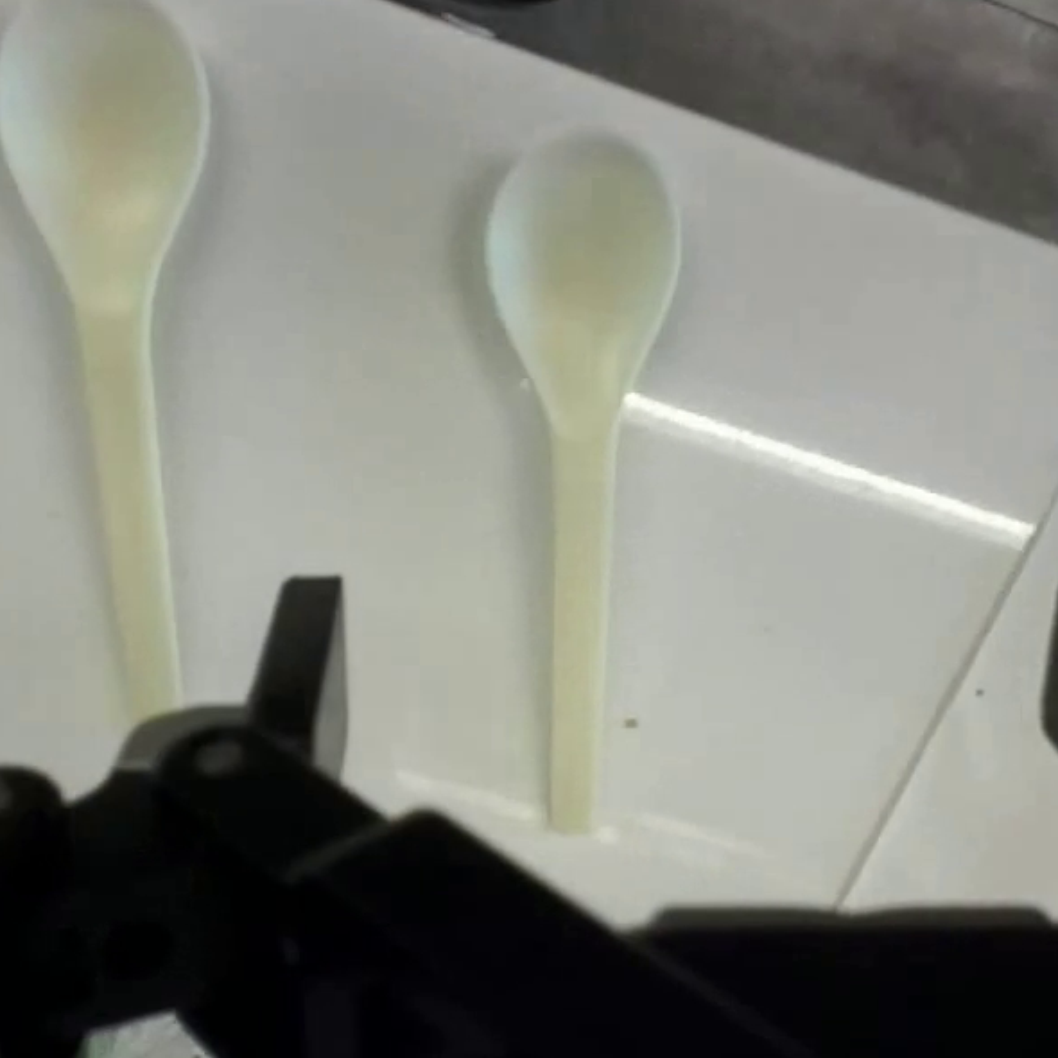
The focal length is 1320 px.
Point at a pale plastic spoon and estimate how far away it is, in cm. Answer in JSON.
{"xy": [580, 219], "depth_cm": 25.1}
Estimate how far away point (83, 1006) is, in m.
0.11
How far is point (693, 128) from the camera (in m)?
0.25
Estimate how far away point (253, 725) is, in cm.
12.3
